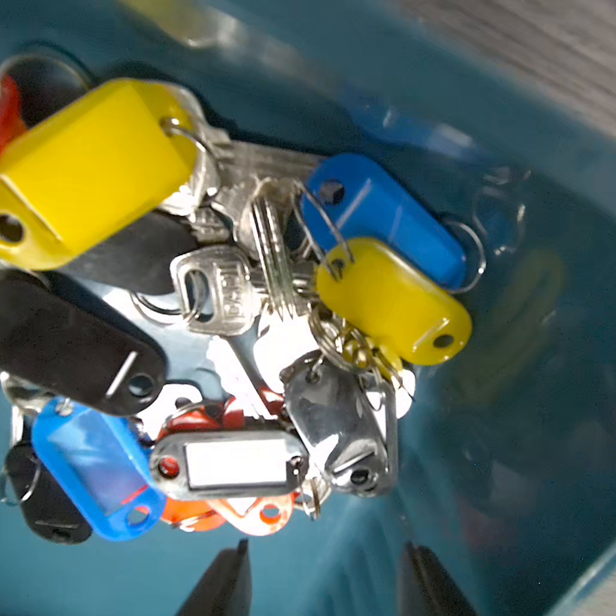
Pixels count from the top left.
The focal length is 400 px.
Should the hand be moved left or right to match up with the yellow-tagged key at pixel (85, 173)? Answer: left
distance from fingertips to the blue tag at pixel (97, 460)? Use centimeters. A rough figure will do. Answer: 7
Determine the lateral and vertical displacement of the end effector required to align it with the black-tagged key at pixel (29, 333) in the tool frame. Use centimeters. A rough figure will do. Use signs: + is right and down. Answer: [-7, -5]
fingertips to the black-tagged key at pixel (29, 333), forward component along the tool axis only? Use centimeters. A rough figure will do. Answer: 3
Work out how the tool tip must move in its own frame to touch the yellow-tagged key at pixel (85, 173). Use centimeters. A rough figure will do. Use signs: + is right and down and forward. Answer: [-5, -8, 2]
